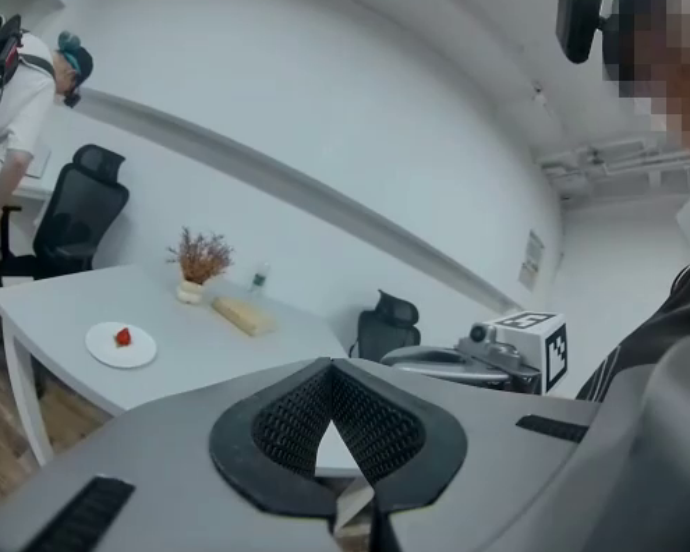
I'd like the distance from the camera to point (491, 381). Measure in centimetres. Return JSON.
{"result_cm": 15.2}
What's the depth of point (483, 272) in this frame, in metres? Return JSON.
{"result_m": 1.516}
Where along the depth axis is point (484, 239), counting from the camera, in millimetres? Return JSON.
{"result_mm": 1472}
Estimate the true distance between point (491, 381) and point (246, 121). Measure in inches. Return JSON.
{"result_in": 51.5}
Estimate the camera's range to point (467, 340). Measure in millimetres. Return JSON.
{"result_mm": 214}
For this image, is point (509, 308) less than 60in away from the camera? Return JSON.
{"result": false}
